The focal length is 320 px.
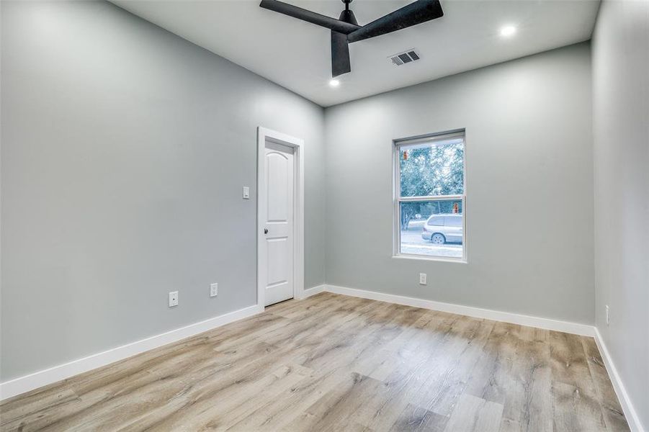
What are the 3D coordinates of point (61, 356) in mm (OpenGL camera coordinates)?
(-1726, -920, -2078)

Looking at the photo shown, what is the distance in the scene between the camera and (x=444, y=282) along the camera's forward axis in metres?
3.55

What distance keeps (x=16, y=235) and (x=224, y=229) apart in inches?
59.0

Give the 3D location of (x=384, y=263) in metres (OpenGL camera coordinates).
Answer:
(0.75, -0.59, -3.98)

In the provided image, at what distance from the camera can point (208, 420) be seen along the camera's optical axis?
1657 millimetres

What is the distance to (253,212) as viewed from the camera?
3428 millimetres

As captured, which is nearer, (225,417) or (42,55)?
(225,417)

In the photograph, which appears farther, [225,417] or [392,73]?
[392,73]

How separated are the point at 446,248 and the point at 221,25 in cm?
314

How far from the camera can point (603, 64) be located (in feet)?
7.44

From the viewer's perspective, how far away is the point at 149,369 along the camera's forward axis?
221 cm

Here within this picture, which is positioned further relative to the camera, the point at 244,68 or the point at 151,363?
the point at 244,68

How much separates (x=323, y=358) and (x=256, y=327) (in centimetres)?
93

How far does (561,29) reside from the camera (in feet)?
8.64

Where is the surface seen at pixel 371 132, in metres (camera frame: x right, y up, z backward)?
(0.61, 1.09, -4.11)

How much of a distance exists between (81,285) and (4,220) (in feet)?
1.92

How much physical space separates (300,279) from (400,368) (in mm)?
2053

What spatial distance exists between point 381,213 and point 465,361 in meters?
2.03

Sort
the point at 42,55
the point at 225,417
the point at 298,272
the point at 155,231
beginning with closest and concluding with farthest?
the point at 225,417 → the point at 42,55 → the point at 155,231 → the point at 298,272

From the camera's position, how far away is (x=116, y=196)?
92.6 inches

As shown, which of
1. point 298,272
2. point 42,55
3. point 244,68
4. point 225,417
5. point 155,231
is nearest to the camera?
point 225,417

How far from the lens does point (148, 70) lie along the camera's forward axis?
8.43ft

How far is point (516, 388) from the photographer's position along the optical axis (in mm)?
1961
